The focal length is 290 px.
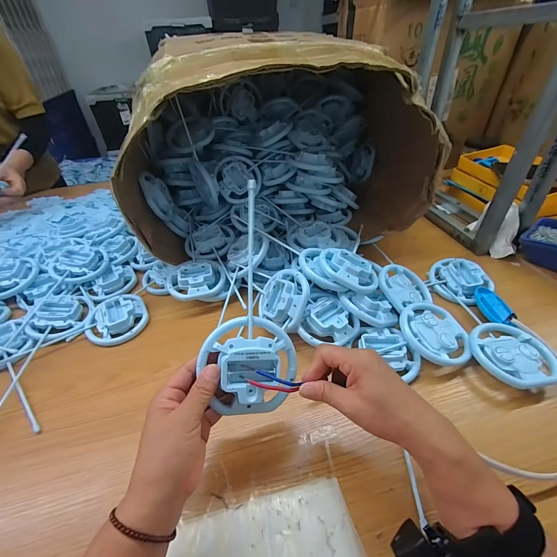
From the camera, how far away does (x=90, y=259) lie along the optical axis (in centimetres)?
60.1

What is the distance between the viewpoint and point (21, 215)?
2.757 ft

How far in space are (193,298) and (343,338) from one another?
272 mm

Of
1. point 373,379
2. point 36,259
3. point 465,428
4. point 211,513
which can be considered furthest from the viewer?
point 36,259

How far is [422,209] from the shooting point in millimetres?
582

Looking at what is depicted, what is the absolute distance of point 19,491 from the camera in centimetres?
34.3

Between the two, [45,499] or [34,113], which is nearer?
[45,499]

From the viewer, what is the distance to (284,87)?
0.726 m

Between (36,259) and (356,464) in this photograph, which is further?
(36,259)

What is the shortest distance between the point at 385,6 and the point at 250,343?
0.849 meters

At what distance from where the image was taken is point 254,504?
1.021ft

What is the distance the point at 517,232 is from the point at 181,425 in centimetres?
66.7

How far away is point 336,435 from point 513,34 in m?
1.013

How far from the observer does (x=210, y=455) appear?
0.352 meters

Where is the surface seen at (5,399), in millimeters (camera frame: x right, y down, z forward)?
(-393, 174, 421)

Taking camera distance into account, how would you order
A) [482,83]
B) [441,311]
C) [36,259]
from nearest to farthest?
1. [441,311]
2. [36,259]
3. [482,83]

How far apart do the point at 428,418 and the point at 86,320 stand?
551 millimetres

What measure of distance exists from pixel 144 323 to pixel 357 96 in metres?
0.720

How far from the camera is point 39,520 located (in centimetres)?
31.8

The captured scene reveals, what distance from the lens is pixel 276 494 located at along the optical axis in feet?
1.039

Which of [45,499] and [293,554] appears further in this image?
[45,499]

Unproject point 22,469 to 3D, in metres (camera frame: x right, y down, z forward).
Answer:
(-0.315, 0.236, 0.360)

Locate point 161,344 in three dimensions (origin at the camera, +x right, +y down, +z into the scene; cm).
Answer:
(-19.7, 11.1, 49.2)
